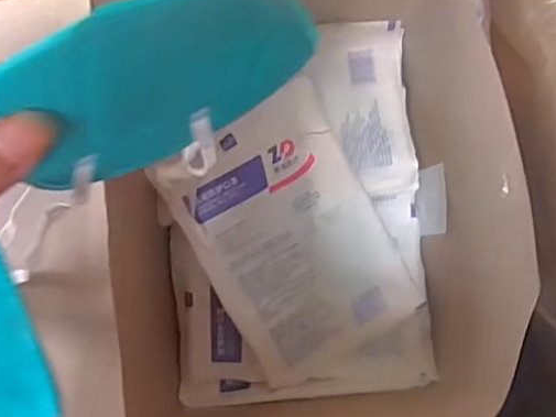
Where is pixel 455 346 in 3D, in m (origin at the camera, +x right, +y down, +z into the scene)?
(0.124, 0.097, 0.430)

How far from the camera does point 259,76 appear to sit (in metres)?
0.249

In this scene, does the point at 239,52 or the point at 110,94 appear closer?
the point at 110,94

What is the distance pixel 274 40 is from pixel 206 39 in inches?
1.36

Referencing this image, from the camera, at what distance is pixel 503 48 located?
58.5 cm

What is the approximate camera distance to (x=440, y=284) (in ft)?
1.501

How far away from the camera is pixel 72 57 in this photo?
175mm

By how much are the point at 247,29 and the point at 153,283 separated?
0.931 feet

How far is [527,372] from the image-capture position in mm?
485

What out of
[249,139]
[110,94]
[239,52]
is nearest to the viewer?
[110,94]

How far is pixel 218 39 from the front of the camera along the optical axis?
0.707 feet

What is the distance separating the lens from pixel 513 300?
1.120ft

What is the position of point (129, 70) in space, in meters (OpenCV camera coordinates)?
(-0.048, -0.044, 0.200)

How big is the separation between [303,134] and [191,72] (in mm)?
216

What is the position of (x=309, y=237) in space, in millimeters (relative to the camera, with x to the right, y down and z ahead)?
(23, 21, 442)

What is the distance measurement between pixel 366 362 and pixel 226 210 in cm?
15.4

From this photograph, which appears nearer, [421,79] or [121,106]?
[121,106]

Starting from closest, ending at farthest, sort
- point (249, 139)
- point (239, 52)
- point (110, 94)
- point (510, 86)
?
point (110, 94) → point (239, 52) → point (249, 139) → point (510, 86)

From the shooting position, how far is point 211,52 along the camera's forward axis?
220 mm

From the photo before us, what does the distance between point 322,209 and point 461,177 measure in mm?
98

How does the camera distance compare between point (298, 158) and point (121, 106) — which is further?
point (298, 158)

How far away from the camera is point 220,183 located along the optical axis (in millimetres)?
431
